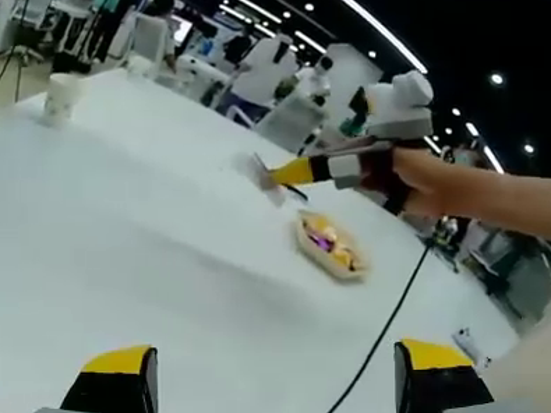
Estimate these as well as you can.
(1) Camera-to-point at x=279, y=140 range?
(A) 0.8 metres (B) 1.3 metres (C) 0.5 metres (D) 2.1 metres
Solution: D
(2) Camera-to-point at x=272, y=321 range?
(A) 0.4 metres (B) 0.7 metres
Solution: A
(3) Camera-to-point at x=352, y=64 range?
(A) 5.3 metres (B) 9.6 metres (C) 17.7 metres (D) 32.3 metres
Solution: A
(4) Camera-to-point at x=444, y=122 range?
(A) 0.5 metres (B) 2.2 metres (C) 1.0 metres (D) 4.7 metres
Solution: D
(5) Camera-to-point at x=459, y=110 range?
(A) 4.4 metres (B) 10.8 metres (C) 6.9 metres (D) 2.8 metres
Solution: A
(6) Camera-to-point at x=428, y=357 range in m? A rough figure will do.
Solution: 0.1 metres
